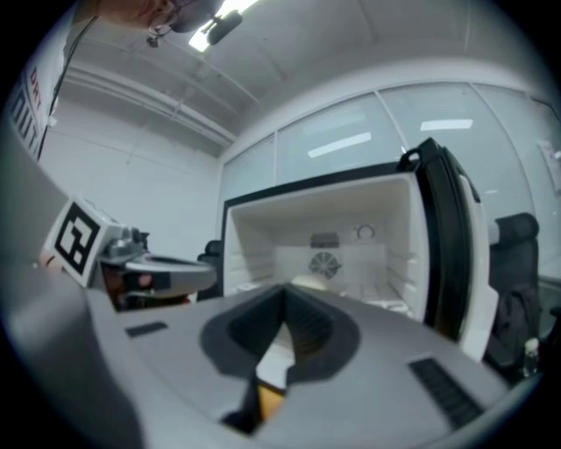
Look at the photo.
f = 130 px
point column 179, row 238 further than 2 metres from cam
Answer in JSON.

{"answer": false}

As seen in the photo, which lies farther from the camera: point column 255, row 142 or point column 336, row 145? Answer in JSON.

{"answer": "point column 255, row 142"}

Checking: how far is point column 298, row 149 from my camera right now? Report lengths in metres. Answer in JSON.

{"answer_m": 1.08}

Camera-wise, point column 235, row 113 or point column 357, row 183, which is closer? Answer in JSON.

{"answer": "point column 357, row 183"}

